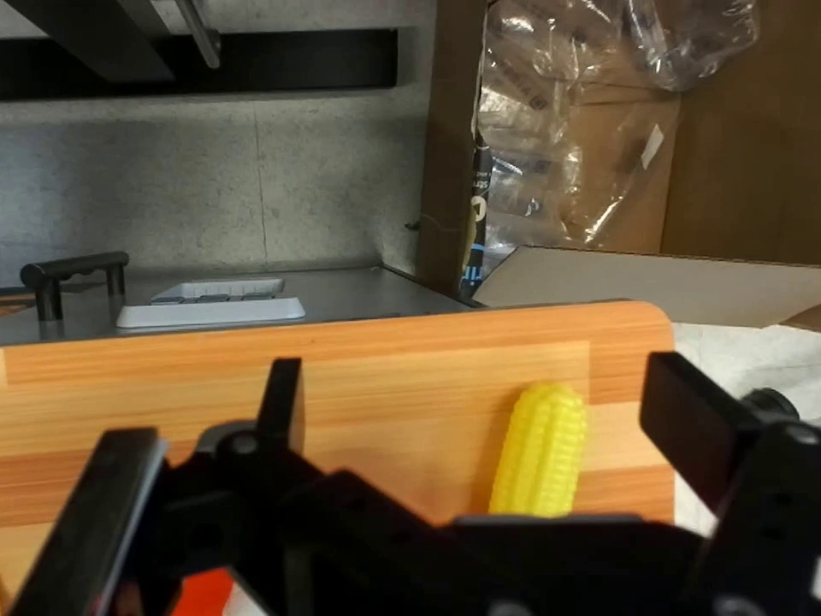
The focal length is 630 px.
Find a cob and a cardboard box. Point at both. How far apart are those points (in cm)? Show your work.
Cob: at (539, 448), depth ≈ 26.4 cm
Cardboard box: at (788, 127), depth ≈ 65.3 cm
Offset across the image ≈ 44.1 cm
Depth offset = 65.3 − 26.4 = 38.9 cm
Straight-line distance = √(offset across the image² + depth offset²) = √(44.1² + 38.9²) = 58.8 cm
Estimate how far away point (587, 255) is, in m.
0.509
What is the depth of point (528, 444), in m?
0.266
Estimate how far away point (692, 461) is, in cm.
13.9
